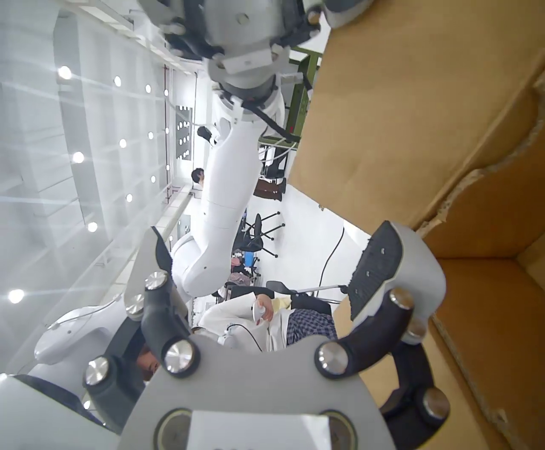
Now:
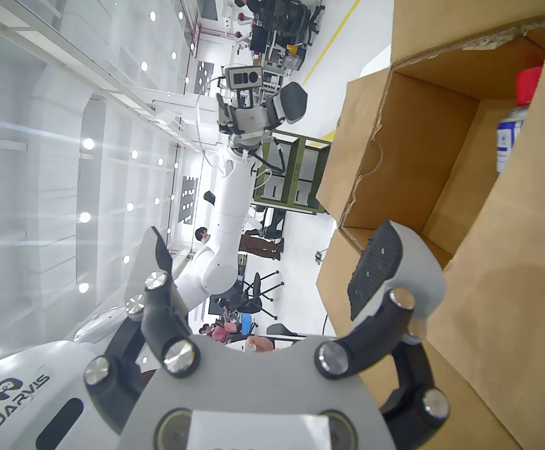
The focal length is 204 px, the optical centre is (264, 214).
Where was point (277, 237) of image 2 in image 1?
[279, 177]
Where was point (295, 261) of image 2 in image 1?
[297, 203]
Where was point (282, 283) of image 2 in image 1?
[283, 224]
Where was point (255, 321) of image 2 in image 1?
[257, 256]
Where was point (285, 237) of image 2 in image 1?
[288, 178]
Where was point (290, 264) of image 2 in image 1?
[292, 205]
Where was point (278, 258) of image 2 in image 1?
[280, 199]
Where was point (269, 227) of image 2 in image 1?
[270, 167]
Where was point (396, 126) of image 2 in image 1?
out of view
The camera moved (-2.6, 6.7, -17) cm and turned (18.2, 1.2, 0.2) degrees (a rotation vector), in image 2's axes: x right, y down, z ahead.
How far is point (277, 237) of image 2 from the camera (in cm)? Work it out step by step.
Same point in image 1: (279, 177)
Lens distortion: small
Corrected for the turn = (279, 177) rotated by (-18.2, -1.2, -0.2) degrees = (275, 242)
Disparity in y = 242 - 237 = 5 px, too small to triangulate
Depth ≈ 349.2 cm
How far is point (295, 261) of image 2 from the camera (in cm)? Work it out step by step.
Same point in image 1: (297, 203)
Lens distortion: small
Corrected for the turn = (297, 203) rotated by (-18.2, -1.2, -0.2) degrees = (294, 269)
Disparity in y = 269 - 261 = 8 px, too small to triangulate
Depth ≈ 274.8 cm
